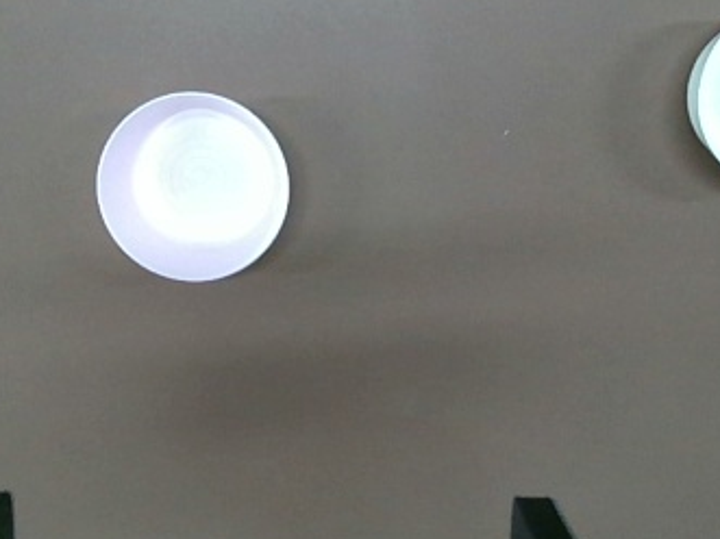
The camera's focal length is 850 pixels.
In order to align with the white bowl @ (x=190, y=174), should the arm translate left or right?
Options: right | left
left
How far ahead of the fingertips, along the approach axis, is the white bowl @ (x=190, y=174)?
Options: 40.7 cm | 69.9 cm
40.7 cm
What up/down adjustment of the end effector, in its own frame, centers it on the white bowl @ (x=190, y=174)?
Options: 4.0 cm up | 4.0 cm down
4.0 cm up
